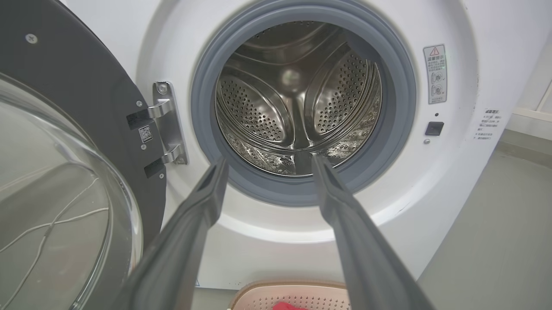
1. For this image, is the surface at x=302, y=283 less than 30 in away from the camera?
yes
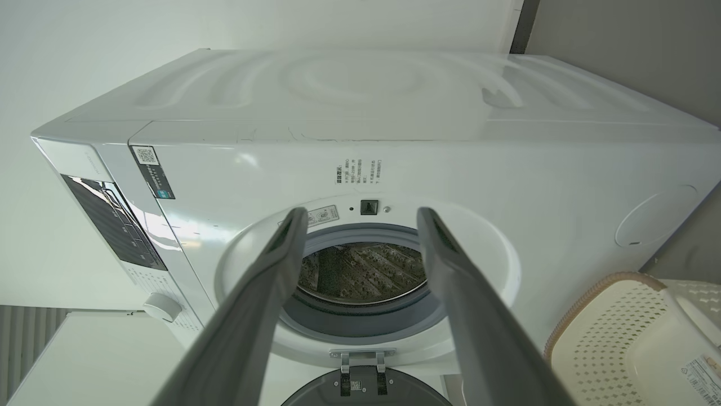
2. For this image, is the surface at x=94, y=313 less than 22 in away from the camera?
no
